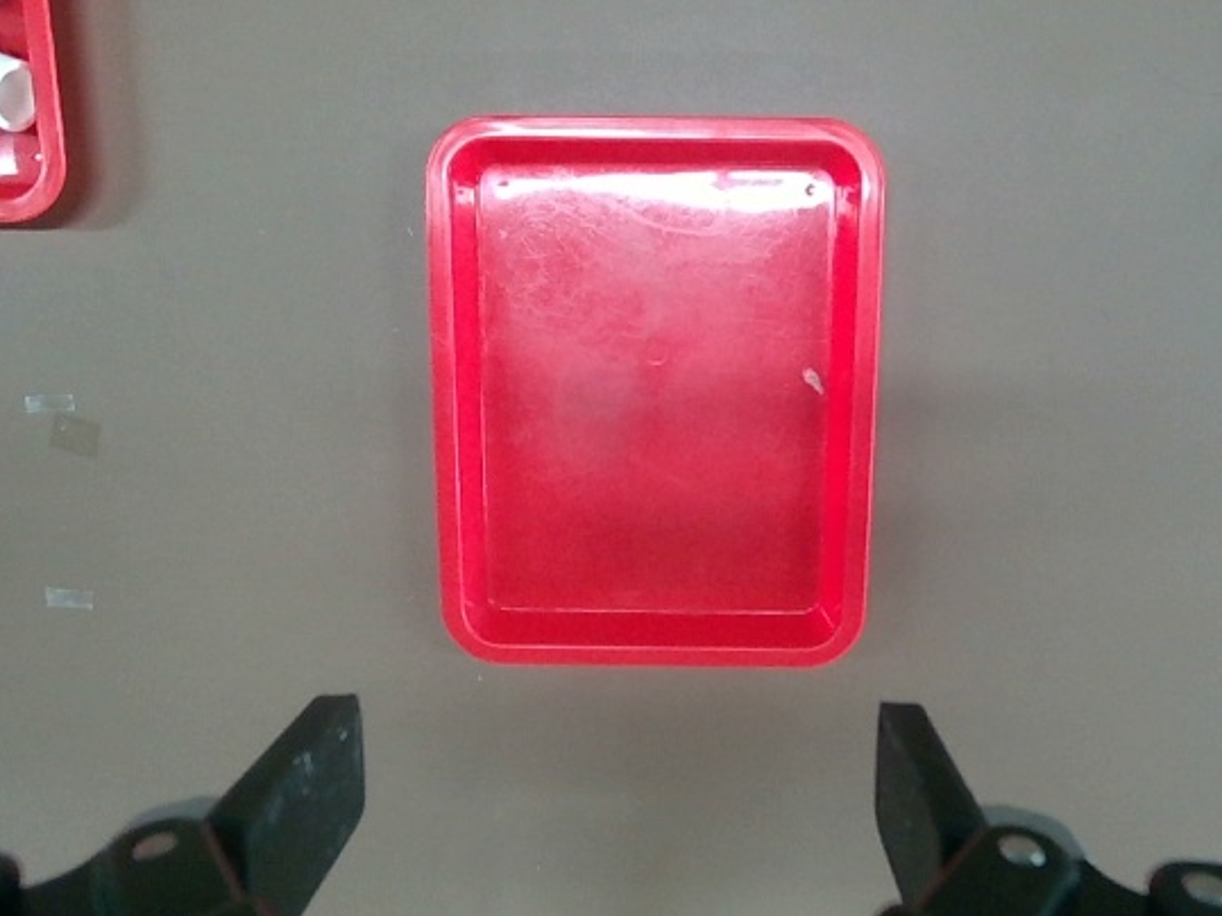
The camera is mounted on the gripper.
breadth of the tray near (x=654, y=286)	26cm
